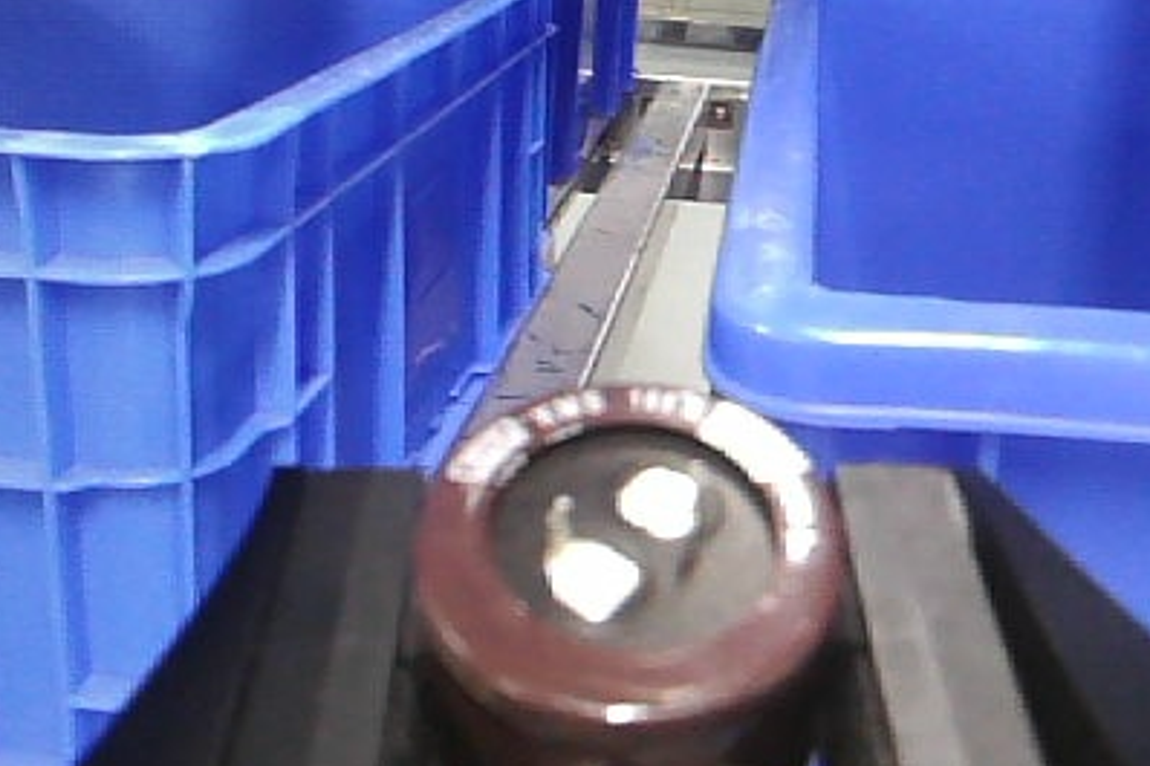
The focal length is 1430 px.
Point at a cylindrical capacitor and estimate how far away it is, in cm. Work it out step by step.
Location: (628, 544)
Edge pixels: (429, 654), (816, 654)
Size in pixels = 816 − 429 = 387 px
Physical size ≈ 2.4 cm
Distance = focal length × physical size ÷ size in pixels = 1430 × 2.4 ÷ 387 = 8.9 cm
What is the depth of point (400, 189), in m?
0.433
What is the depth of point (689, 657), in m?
0.089
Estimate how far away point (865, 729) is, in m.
0.086
